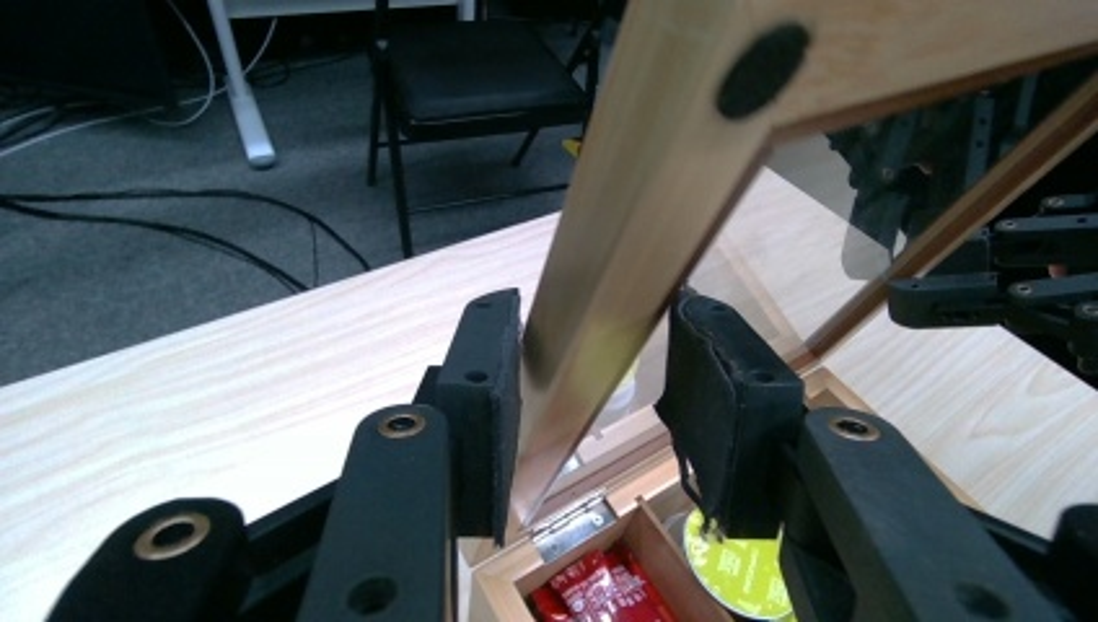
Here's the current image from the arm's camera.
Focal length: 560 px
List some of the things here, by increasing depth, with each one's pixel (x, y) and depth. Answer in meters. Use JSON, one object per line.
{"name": "yellow-green round container", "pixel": [744, 576], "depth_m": 0.234}
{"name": "black folding chair", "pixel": [467, 79], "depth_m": 1.137}

